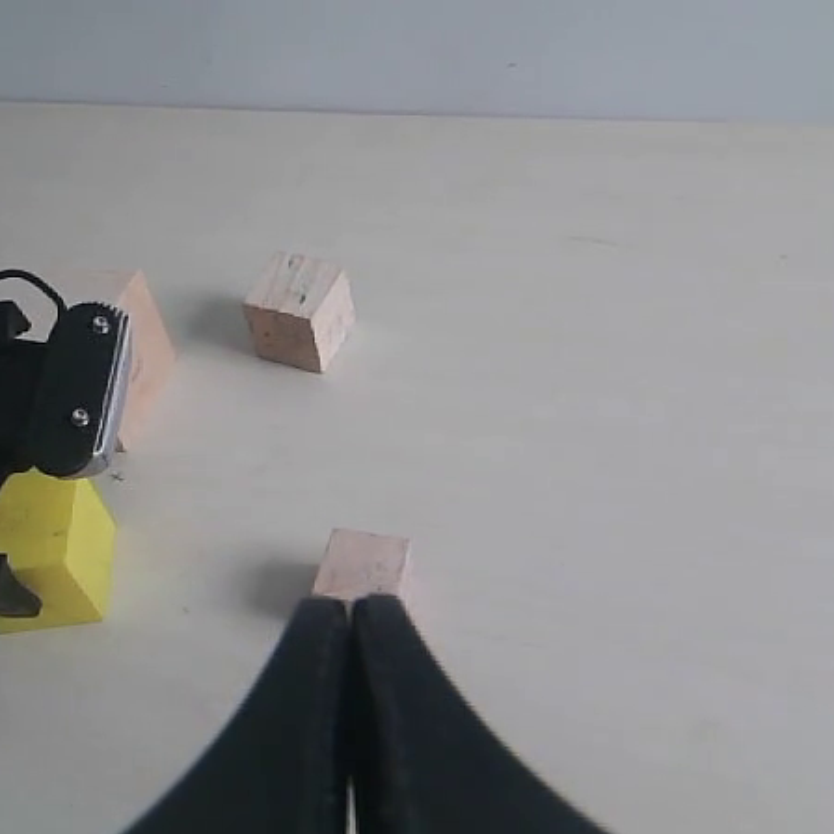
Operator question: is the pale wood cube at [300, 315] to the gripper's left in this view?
Yep.
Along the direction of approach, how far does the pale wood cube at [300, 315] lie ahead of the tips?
Around 0.43 m.
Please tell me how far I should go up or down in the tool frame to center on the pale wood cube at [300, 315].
Down by 0.06 m.
